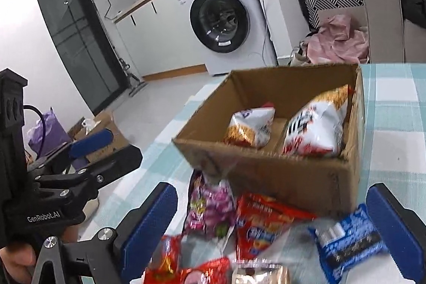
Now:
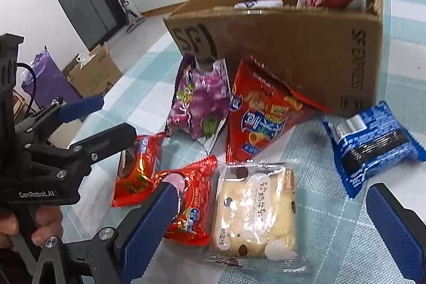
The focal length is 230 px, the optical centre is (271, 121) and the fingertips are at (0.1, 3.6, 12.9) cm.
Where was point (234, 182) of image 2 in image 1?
[245, 278]
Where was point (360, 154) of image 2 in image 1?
[339, 256]
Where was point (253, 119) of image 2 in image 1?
[255, 232]
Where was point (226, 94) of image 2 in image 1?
[232, 207]
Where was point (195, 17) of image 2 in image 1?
[200, 147]
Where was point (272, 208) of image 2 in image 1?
out of view
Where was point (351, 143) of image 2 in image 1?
[332, 248]
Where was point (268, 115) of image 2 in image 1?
[267, 228]
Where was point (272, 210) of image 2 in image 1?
out of view
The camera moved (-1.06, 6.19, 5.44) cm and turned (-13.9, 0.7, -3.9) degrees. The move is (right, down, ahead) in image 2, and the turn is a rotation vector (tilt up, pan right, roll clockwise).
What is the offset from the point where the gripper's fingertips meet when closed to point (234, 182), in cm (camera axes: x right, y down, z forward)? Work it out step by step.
Same point in image 1: (245, 278)
Lens distortion: too large to triangulate
Depth ≈ 18.0 cm
Right of the camera ≈ -3.0 cm
Down from the camera ≈ 4.9 cm
From the fingertips = (right, down, depth) - fingertips = (-3.0, 4.9, 18.0) - (0.1, 3.6, 12.9) = (-3.1, 1.3, 5.1) cm
Would the fingertips close on that exact spot? no
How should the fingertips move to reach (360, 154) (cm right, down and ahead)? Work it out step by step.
Same point in image 1: (339, 256)
Lens distortion: too large to triangulate
Depth ≈ 16.1 cm
Right of the camera ≈ 6.6 cm
Down from the camera ≈ 2.5 cm
From the fingertips = (right, down, depth) - fingertips = (6.6, 2.5, 16.1) - (0.1, 3.6, 12.9) = (6.5, -1.1, 3.2) cm
Would the fingertips close on that exact spot? no
